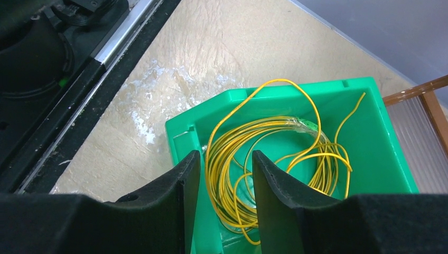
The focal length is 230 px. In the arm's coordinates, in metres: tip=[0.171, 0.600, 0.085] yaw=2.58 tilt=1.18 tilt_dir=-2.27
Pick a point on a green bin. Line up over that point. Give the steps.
Green bin: at (380, 175)
Where the gripper would land: (209, 162)
Error right in the image ≈ 0.144 m
Error up in the image ≈ -0.011 m
Image right, in the arm's axes = (cos(yaw), sin(yaw)) = (cos(2.58), sin(2.58)) = (-0.846, 0.533)
Image up, in the arm's axes = (-sin(yaw), cos(yaw)) = (-0.533, -0.846)
Move = error right × image right + error up × image up = 0.144 × (-0.846, 0.533) + (-0.011) × (-0.533, -0.846) = (-0.116, 0.086) m
Target = tip + move = (0.171, 0.600) + (-0.116, 0.086) = (0.055, 0.686) m
Length of the move = √((-0.116)² + 0.086²) = 0.144 m
Lined up to begin with (within 0.02 m)? 0.144 ≥ 0.02, so no
